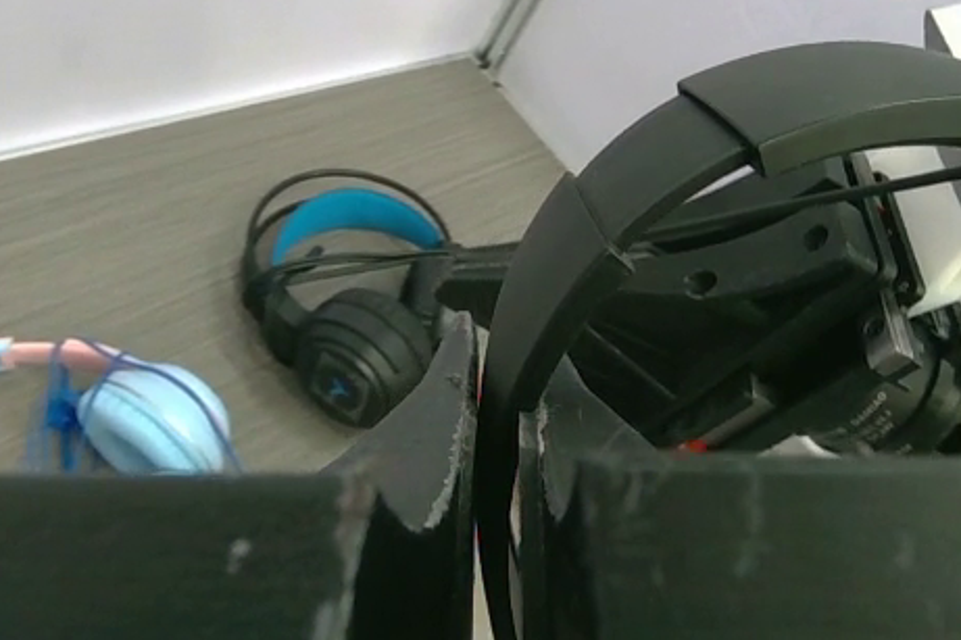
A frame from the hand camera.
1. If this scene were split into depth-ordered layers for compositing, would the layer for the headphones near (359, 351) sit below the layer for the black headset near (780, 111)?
yes
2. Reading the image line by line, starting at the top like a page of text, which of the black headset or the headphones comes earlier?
the black headset
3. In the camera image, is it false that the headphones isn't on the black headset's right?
no
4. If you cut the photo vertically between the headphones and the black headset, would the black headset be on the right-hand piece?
yes
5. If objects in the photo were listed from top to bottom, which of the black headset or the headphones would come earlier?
the black headset
